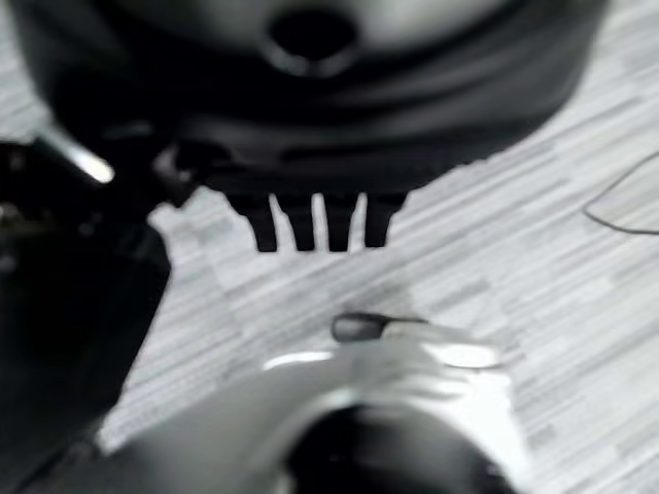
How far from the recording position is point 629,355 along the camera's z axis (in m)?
0.621

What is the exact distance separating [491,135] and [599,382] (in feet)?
2.647

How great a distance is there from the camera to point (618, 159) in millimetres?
626

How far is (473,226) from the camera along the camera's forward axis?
0.615m

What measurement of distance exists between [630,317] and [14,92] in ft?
4.335

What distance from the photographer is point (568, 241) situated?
62.0 cm

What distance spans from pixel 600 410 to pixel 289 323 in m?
0.648

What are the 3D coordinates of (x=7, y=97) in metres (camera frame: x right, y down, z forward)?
(-0.647, -0.324, 0.612)

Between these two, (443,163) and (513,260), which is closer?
(443,163)

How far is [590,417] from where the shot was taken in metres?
0.619

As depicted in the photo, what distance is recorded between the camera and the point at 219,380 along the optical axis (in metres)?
0.582

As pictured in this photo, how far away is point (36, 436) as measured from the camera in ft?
0.212

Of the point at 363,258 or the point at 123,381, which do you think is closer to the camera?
the point at 123,381

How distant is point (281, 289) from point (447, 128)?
555 mm

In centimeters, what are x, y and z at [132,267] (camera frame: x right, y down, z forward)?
(-4.1, 0.2, 6.5)

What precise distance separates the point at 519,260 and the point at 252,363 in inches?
21.91

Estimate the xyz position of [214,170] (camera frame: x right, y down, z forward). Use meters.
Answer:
(-0.023, -0.018, 0.063)

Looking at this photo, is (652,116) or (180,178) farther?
(652,116)

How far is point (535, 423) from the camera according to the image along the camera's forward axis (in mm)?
618

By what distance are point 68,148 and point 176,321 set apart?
1.980ft

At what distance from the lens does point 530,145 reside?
0.626 meters
